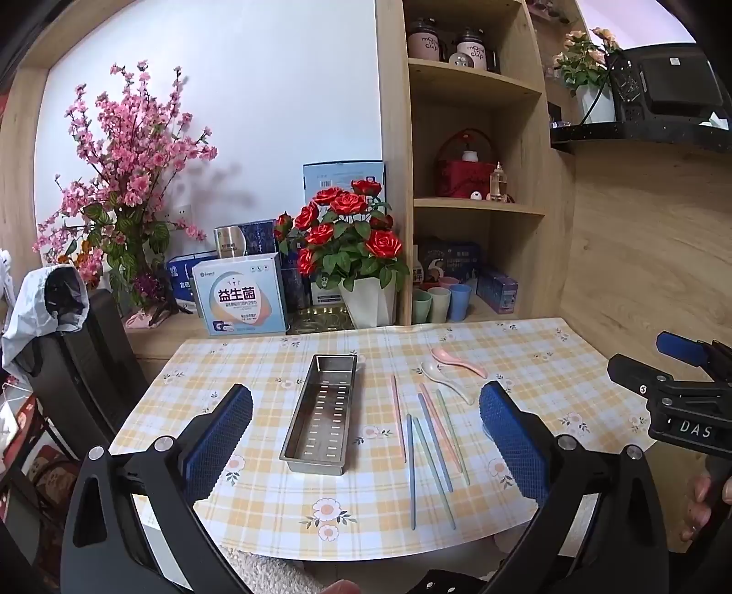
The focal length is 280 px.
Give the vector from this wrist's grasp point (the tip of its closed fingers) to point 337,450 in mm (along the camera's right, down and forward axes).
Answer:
(-42, 203, 282)

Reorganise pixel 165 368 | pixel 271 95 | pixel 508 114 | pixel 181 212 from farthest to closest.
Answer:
pixel 181 212 → pixel 271 95 → pixel 508 114 → pixel 165 368

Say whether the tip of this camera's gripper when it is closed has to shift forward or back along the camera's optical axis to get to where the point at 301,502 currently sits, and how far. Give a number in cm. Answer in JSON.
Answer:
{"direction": "forward", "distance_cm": 18.7}

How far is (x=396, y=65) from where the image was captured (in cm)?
52.4

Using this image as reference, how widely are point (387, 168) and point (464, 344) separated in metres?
0.582

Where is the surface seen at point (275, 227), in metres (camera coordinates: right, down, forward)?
(-0.242, -0.210, 0.727)

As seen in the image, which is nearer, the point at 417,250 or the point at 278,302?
the point at 278,302

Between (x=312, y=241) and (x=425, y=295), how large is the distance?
0.375 m

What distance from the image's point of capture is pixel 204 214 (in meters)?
0.942

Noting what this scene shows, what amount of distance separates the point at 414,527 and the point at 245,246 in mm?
860

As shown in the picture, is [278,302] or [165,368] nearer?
[165,368]

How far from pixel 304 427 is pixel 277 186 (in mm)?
832

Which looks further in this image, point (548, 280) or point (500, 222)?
point (500, 222)

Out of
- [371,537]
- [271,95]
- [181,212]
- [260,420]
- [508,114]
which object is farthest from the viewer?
[181,212]

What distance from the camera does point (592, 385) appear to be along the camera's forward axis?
1.557 feet

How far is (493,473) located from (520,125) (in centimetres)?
94.2

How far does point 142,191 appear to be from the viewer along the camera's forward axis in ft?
1.897

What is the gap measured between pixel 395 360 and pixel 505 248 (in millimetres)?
607

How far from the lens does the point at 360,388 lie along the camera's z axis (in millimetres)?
559

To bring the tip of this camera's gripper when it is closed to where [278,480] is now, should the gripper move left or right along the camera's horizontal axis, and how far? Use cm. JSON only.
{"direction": "left", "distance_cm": 12.9}

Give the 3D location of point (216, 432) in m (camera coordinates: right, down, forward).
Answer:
(-0.049, 0.043, 0.077)

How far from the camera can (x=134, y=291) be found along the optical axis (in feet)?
2.725

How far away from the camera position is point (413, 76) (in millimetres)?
567

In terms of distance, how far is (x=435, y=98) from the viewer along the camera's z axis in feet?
2.407

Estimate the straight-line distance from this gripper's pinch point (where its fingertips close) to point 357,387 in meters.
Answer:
0.453

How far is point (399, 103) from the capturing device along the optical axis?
0.567 metres

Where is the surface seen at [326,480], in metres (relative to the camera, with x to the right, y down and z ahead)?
(-0.056, 0.263, 0.357)
